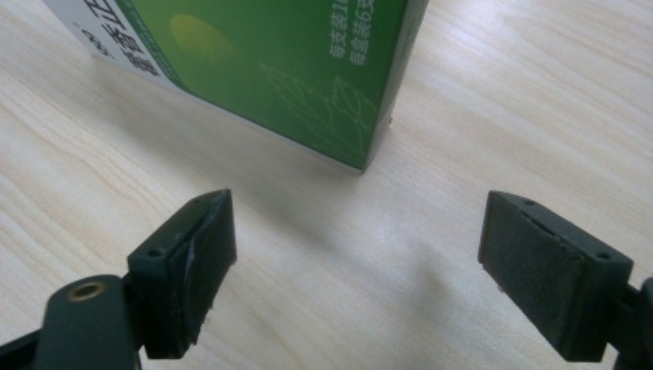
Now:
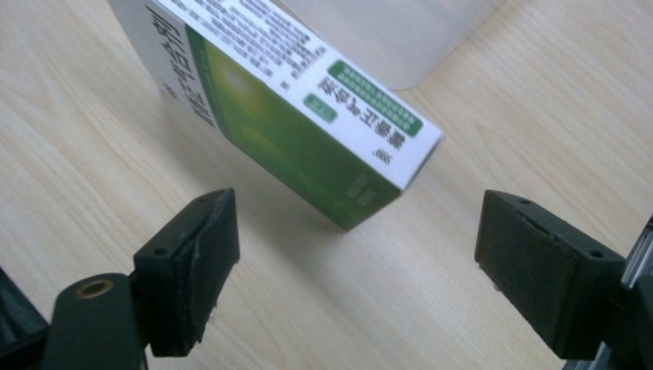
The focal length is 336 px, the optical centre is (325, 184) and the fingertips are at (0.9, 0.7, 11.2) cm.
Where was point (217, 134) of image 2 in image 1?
[168, 87]
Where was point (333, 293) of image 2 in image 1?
[357, 258]
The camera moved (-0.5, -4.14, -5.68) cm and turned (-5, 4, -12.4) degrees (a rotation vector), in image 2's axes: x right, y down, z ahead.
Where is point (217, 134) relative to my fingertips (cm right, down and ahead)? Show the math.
Same point in image 1: (168, 87)
Lens distortion: small
With the camera's turn undone = (168, 87) rotated by (5, -4, 12.4) degrees = (162, 14)
Shift in y = 14 − 134 = -120 px
Pixels from centre = 14 − 184 = -170 px
Depth = (focal length × move down − pixels from centre × move ahead) / shift = (336 × (-4.14) − (-170) × (-5.68)) / (-120) = (-1391.04 − 965.6) / (-120) = -2356.64 / (-120) = 19.6 cm
Right of the camera = (x − centre x) × depth / focal length = (217 − 325) × 19.6 / 336 = -6.3 cm
Down from the camera = (y − centre y) × depth / focal length = (134 − 184) × 19.6 / 336 = -2.9 cm
Offset = (right, down, depth) − fingertips = (-6.3, -2.9, 19.6) − (0.9, 0.7, 11.2) = (-7.2, -3.6, 8.4) cm
Would closing now pinch that exact spot? no
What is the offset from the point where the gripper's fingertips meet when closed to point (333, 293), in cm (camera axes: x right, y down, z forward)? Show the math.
Same point in image 1: (357, 258)
Lens distortion: small
With the camera's turn undone = (357, 258) rotated by (5, -4, 12.4) degrees = (320, 230)
Shift in y = 230 − 293 = -63 px
Pixels from centre = 230 − 184 = 46 px
Depth = (focal length × move down − pixels from centre × move ahead) / shift = (336 × (-4.14) − 46 × (-5.68)) / (-63) = (-1391.04 − (-261.28)) / (-63) = -1129.76 / (-63) = 17.9 cm
Right of the camera = (x − centre x) × depth / focal length = (333 − 325) × 17.9 / 336 = 0.4 cm
Down from the camera = (y − centre y) × depth / focal length = (293 − 184) × 17.9 / 336 = 5.8 cm
Offset = (right, down, depth) − fingertips = (0.4, 5.8, 17.9) − (0.9, 0.7, 11.2) = (-0.5, 5.1, 6.7) cm
Would closing now pinch that exact spot? no
